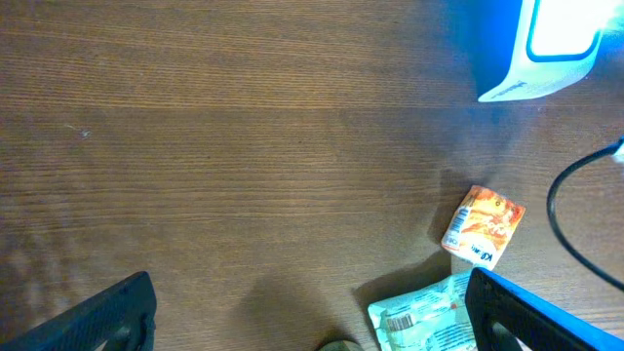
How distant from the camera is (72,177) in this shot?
275 millimetres

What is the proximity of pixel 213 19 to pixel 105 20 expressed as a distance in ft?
0.30

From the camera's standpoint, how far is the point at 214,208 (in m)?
0.30

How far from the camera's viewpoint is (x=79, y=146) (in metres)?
0.28

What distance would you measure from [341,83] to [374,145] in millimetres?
71

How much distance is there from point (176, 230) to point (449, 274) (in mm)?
284

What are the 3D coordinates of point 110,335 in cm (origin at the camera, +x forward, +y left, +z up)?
(7.7, 5.0, -3.9)

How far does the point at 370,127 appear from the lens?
0.32 meters

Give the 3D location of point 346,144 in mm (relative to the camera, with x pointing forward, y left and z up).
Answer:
(318, -33, 32)

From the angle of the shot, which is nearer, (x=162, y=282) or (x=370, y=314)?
(x=162, y=282)

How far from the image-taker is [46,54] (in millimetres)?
270

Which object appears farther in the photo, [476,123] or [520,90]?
[476,123]

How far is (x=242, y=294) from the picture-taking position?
0.30 meters

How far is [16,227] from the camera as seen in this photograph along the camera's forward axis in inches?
10.57

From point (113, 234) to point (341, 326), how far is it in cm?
23.5

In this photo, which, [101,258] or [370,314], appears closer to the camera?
[101,258]

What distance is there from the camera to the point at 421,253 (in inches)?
13.20

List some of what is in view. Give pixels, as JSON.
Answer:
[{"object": "black cable", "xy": [553, 216]}]
